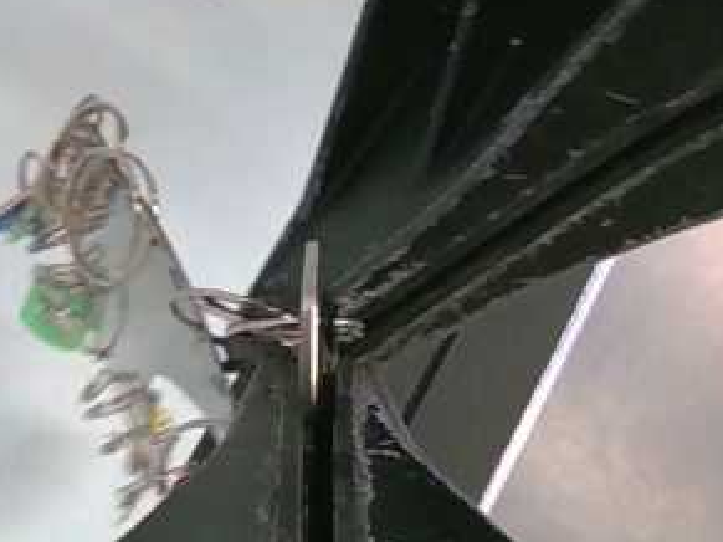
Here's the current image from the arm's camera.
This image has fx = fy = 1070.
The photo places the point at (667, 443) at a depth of 61 centimeters.
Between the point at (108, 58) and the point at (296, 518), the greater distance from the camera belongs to the point at (108, 58).
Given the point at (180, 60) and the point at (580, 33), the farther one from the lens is the point at (180, 60).
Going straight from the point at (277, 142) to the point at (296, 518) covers 40 centimeters.
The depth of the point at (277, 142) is 48 centimeters.
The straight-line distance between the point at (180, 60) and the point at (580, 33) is 32 centimeters.
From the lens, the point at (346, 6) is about 50 centimeters away.
